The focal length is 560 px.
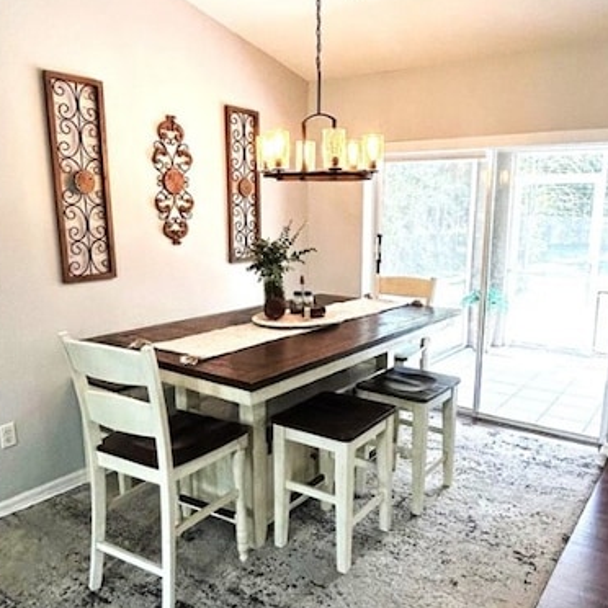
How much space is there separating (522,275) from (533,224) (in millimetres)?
493

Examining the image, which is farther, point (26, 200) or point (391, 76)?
point (391, 76)

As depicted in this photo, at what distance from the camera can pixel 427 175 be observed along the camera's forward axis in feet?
13.6

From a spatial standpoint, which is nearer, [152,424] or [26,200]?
[152,424]

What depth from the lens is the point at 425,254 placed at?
4.33 m

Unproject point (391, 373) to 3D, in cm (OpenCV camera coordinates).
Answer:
(48, 38, 301)

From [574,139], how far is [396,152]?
1.18 metres

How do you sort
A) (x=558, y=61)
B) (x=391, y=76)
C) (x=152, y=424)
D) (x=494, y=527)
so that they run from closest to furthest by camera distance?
(x=152, y=424) < (x=494, y=527) < (x=558, y=61) < (x=391, y=76)

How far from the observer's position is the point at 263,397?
6.78 ft

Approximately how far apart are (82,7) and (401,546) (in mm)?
3009

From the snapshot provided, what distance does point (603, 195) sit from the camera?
492 cm

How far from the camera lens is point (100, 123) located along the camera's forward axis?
3028 mm

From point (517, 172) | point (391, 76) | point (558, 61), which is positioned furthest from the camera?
point (517, 172)

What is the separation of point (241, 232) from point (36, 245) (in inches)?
54.7

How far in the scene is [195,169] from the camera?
11.6 ft

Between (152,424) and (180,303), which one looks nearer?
(152,424)

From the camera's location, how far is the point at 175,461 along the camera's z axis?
2141 millimetres

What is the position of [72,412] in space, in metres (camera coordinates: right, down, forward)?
(-1.23, 0.59, 3.10)

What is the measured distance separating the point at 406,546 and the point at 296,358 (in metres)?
1.03

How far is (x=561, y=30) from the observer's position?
3.07 m

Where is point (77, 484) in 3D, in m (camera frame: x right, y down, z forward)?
(-1.22, 0.99, 3.12)

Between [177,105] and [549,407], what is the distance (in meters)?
3.37

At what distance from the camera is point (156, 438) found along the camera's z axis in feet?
6.70
